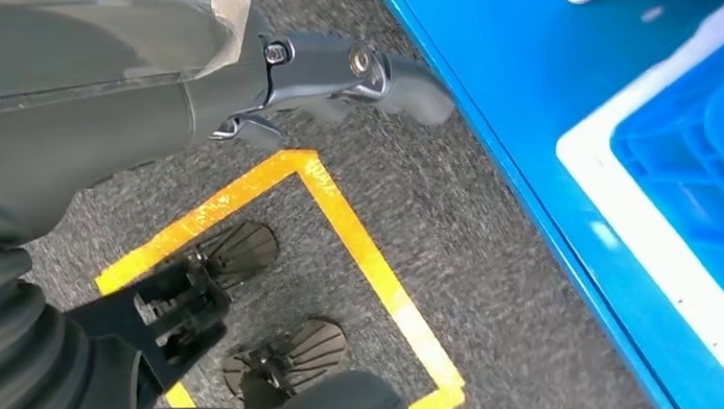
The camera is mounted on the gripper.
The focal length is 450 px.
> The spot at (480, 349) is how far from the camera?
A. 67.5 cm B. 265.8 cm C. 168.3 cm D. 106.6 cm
A
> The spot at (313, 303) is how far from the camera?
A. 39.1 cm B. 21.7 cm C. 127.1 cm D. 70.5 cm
D
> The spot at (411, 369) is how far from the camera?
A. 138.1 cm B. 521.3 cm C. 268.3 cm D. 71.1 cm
D
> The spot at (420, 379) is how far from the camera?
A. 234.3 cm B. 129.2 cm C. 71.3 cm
C
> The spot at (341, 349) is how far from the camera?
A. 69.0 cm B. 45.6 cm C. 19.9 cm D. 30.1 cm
A
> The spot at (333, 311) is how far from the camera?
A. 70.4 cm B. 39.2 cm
A
